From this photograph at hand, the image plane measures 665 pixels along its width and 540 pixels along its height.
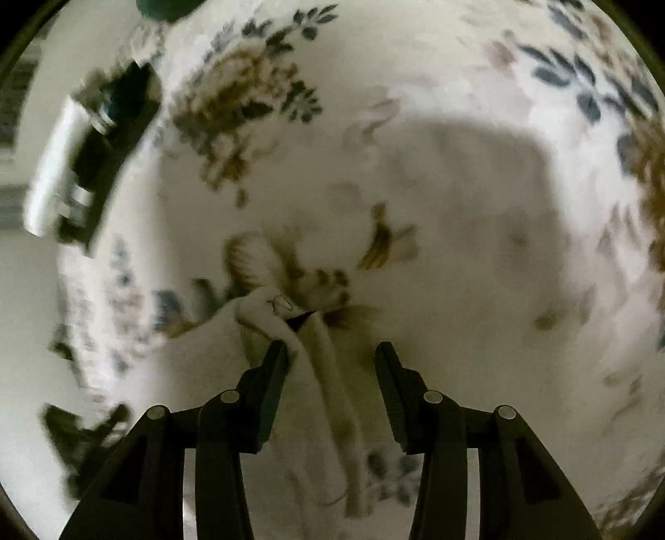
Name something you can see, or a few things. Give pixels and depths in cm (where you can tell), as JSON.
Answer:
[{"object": "small dark tag", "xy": [301, 319], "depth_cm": 14.0}, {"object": "bedspread", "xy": [478, 208]}, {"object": "garment", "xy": [333, 382], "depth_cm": 13.3}]

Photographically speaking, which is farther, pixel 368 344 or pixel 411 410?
pixel 368 344

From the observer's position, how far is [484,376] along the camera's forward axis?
0.122 meters

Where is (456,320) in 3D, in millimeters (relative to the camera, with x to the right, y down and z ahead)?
(70, 21, 132)

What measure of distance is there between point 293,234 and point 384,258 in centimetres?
5.5

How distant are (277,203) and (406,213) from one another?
79 mm

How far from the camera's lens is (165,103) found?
0.709ft

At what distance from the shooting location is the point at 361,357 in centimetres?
13.6

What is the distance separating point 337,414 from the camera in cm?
12.9

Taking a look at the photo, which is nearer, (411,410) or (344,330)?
(411,410)

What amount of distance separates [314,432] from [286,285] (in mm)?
86

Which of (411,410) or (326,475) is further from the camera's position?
(326,475)

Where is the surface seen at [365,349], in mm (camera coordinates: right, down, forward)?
(18, 36, 136)

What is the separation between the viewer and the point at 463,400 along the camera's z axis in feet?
0.395

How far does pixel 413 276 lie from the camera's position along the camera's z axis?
0.134m

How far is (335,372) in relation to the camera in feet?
0.441

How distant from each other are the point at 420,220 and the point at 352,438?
12.4 cm

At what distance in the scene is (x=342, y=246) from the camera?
0.138 m
